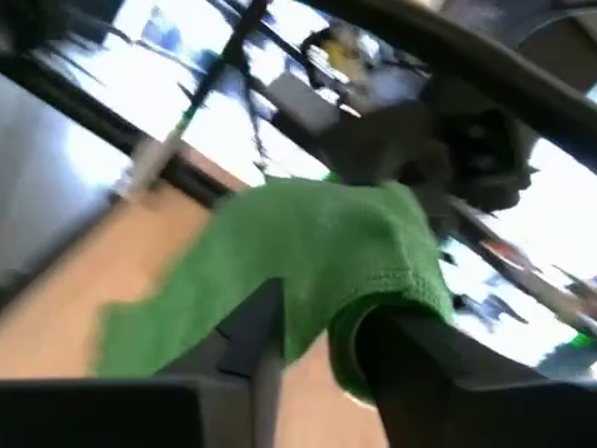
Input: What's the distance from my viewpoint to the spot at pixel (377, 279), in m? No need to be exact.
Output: Approximately 0.09 m
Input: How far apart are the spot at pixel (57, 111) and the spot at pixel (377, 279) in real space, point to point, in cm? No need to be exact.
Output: Approximately 66 cm
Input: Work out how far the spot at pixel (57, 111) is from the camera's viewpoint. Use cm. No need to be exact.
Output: Approximately 60 cm
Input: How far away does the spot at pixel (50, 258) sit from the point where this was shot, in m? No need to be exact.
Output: Approximately 0.39 m
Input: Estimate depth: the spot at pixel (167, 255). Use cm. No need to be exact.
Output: Approximately 50 cm
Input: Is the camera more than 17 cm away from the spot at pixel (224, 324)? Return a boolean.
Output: False
